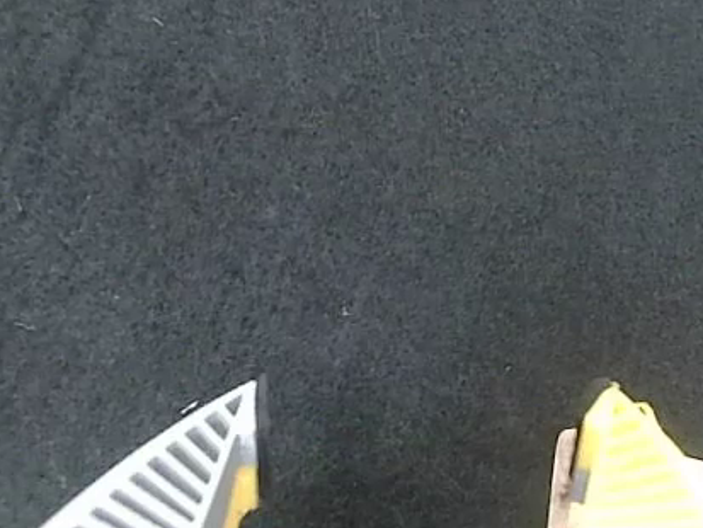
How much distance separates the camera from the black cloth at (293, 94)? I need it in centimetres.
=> It's roughly 19.3 cm from the lens.
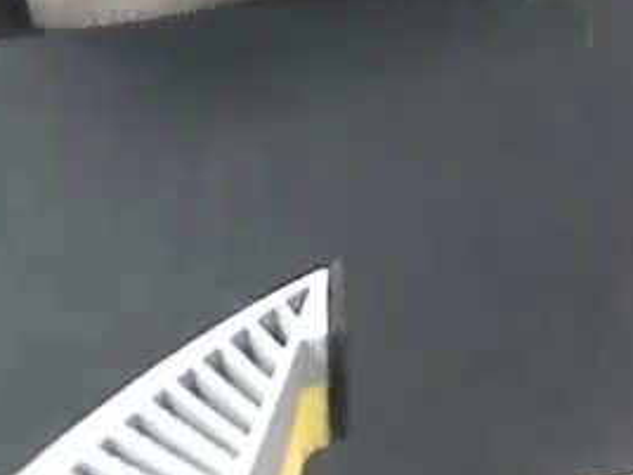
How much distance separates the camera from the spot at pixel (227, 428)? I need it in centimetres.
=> It's roughly 10.4 cm from the lens.
